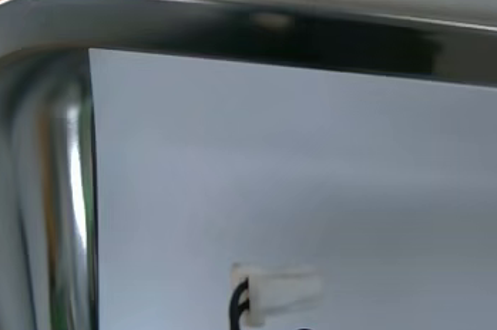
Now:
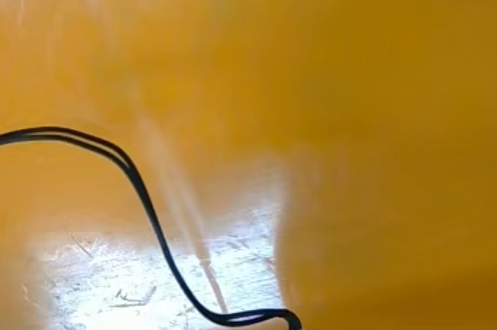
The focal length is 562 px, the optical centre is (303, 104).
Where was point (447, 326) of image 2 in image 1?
out of view
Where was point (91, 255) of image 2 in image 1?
out of view
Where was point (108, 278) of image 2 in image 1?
out of view
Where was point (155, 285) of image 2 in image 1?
out of view
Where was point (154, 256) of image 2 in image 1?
out of view
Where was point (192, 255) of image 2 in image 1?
out of view
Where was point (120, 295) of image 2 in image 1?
out of view
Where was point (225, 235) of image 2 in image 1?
out of view
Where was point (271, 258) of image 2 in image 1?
out of view
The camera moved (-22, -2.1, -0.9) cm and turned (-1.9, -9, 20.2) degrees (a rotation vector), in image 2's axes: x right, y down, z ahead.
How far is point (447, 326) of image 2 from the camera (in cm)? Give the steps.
In image 1: out of view, so can't triangulate
Estimated depth ≈ 15.1 cm
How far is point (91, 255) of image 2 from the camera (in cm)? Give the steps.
In image 1: out of view, so can't triangulate
Estimated depth ≈ 13.2 cm
